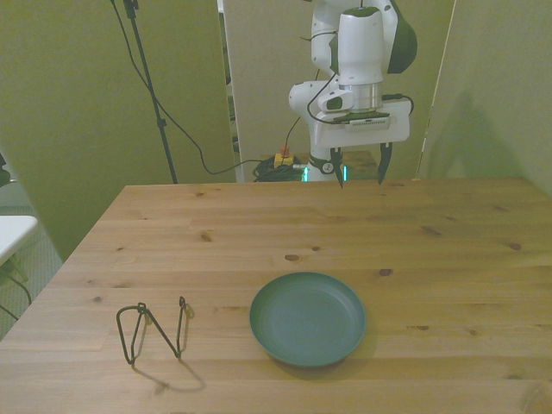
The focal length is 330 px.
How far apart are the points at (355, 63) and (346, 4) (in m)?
0.282
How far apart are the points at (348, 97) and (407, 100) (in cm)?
13.3
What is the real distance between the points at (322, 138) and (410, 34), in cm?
26.8
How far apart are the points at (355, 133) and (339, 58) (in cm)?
15.0
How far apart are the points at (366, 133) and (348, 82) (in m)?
0.113
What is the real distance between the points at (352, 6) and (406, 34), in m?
0.200
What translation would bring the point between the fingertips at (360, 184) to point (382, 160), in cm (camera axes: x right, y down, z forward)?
3.8, -4.8, -3.7
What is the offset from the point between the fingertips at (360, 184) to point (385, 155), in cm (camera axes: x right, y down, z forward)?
4.2, -5.9, -4.2
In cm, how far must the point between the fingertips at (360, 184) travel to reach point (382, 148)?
9.4
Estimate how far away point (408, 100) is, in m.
0.681
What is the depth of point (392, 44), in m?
0.674
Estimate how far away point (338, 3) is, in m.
0.799
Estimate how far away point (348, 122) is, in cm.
69.1
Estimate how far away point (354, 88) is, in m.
0.638
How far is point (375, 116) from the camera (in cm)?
68.2
